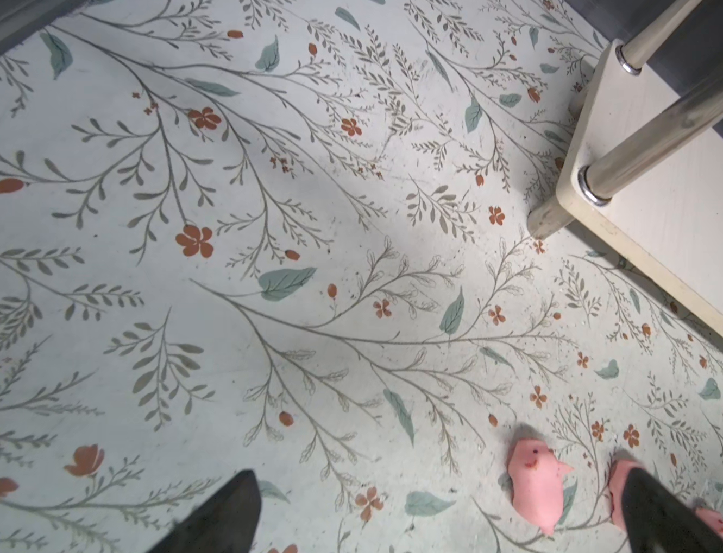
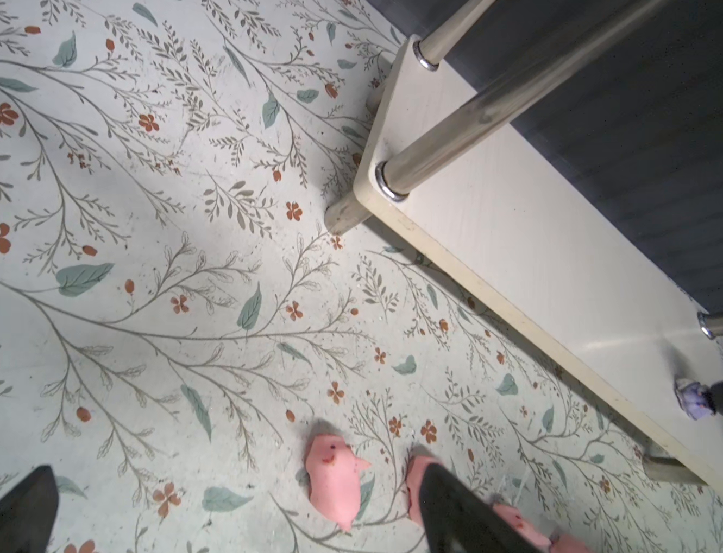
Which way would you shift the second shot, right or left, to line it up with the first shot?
right
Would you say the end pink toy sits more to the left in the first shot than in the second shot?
no
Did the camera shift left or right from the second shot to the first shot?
left
